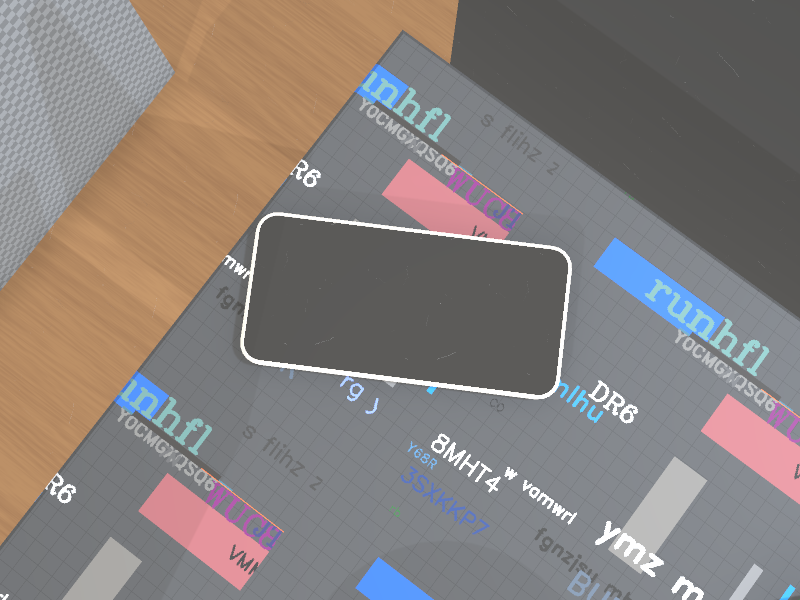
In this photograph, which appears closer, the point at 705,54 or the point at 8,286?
the point at 705,54

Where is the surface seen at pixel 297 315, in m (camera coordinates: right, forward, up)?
(-0.051, 0.539, -0.008)

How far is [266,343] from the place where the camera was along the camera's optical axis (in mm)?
537

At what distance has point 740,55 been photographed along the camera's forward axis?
0.52 metres

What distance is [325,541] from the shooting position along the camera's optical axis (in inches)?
21.05

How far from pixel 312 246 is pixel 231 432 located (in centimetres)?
10.0

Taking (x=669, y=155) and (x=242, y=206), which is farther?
(x=242, y=206)

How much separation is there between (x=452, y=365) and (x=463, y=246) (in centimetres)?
5.9

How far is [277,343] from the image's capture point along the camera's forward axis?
1.763ft

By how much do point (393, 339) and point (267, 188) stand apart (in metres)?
0.79

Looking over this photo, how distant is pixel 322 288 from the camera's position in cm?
54.1

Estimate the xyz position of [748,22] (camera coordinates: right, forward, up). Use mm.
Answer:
(155, 487, 124)

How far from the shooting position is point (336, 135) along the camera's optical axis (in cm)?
55.8

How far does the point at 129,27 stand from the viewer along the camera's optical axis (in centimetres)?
113.2

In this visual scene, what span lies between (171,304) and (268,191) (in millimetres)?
175

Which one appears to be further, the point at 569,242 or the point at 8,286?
the point at 8,286

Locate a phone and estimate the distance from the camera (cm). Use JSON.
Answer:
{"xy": [407, 305], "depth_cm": 54.0}

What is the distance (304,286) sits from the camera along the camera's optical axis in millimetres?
541
